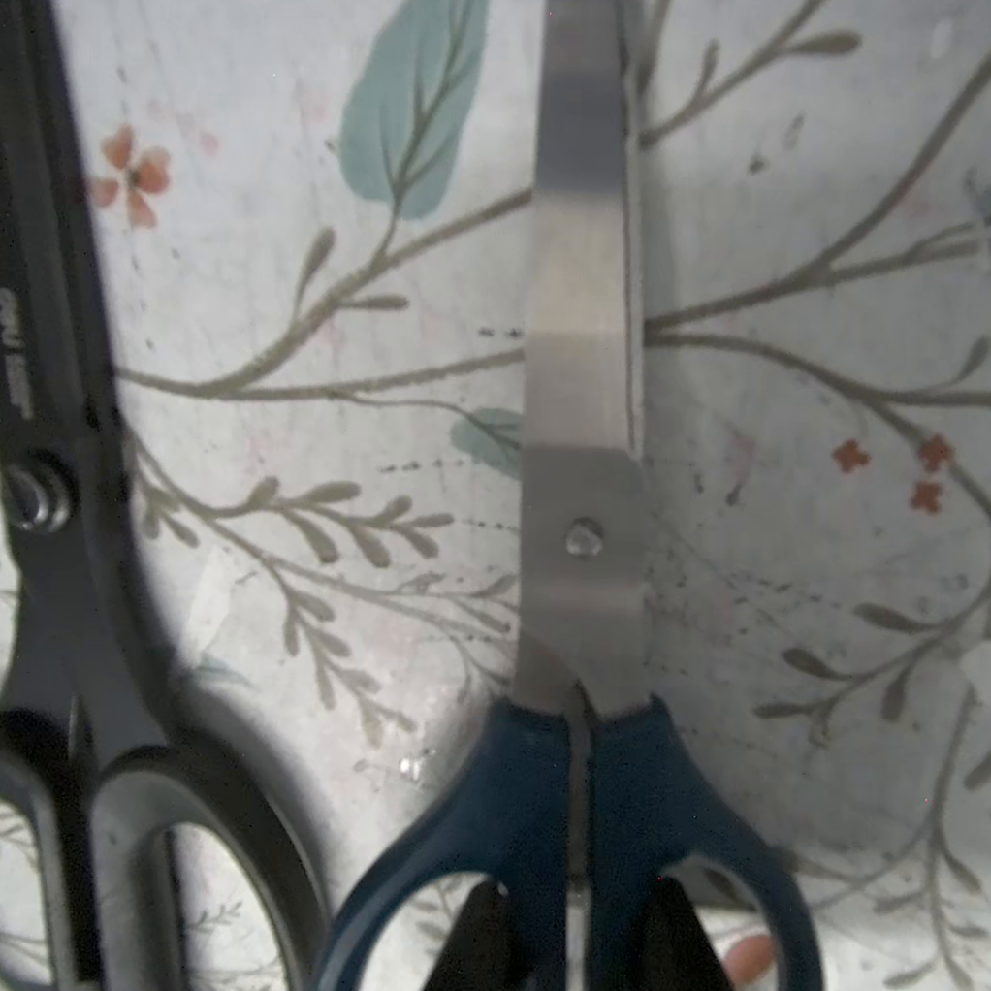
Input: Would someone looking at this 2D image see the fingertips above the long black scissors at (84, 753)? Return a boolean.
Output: False
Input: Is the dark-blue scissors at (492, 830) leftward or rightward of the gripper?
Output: Left
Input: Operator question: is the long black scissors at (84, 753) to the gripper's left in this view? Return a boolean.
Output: True
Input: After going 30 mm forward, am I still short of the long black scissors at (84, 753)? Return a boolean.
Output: False
